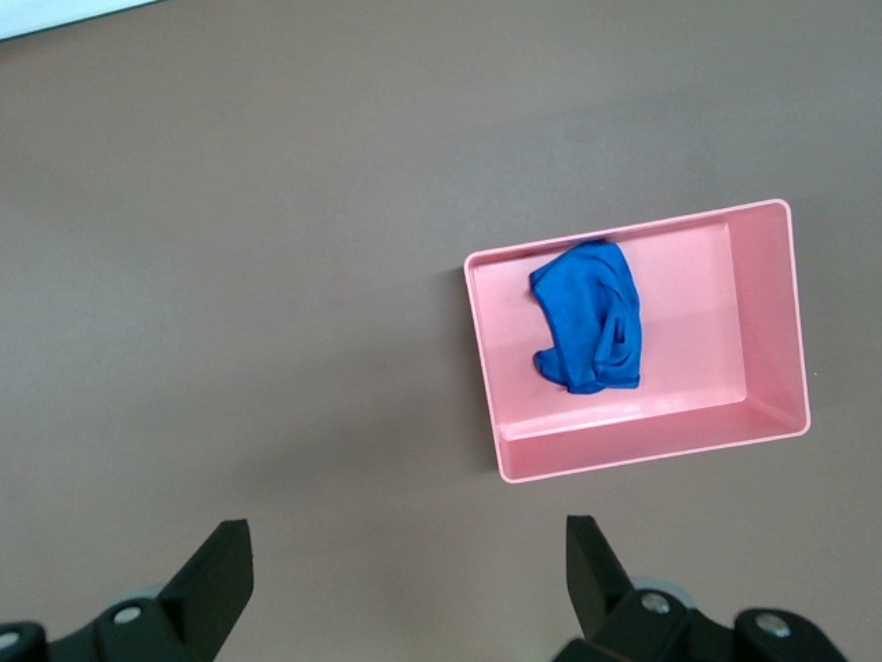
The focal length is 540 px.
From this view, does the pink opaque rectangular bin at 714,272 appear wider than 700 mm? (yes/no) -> No.
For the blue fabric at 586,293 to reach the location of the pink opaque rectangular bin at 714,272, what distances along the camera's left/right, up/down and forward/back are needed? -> Right: 156 mm, then up: 26 mm, then forward: 22 mm.
